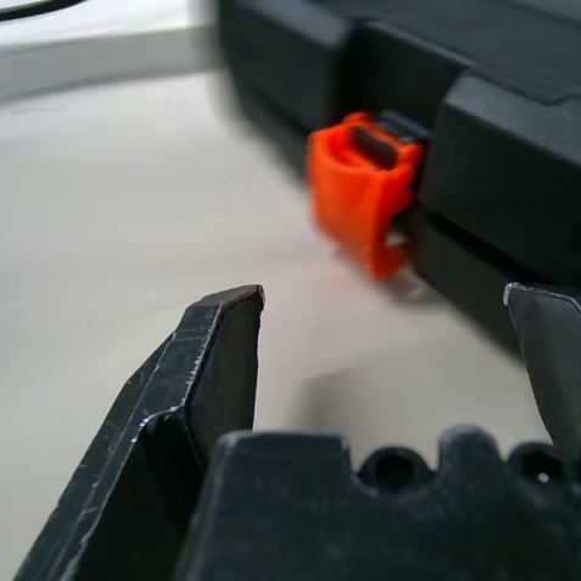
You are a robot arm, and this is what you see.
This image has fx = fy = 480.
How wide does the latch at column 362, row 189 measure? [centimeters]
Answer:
Approximately 2.9 cm
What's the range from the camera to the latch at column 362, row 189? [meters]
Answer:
Approximately 0.118 m
